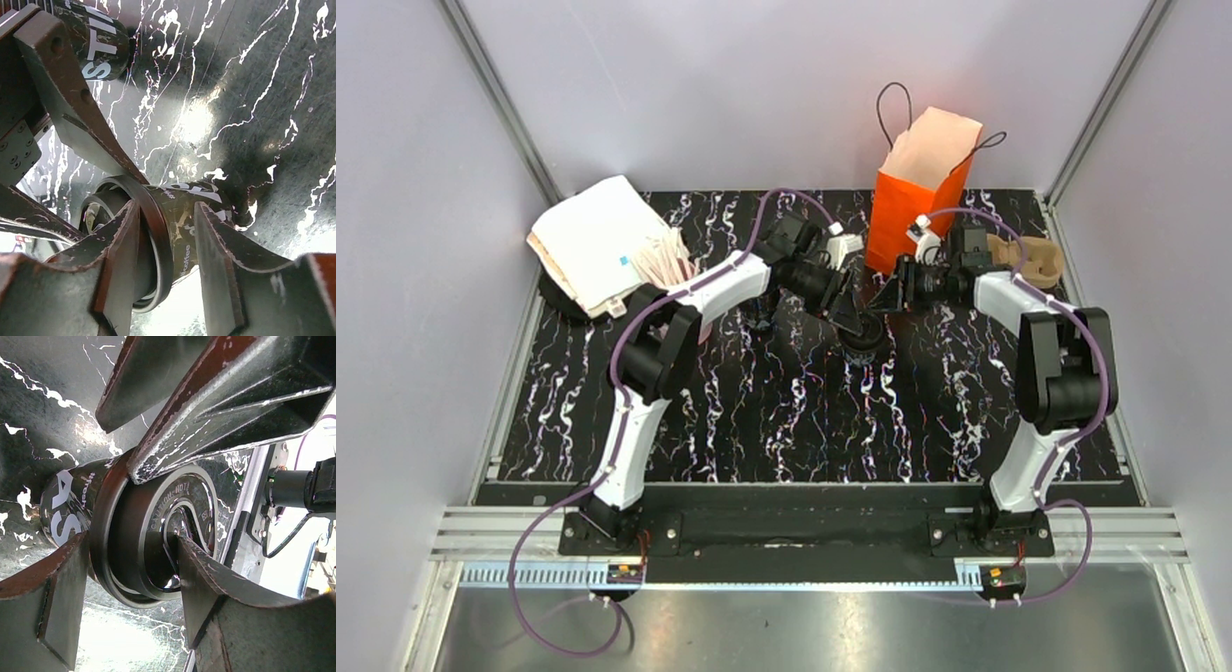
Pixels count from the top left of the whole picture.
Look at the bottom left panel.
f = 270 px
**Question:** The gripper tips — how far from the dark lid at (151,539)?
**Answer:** 27 mm

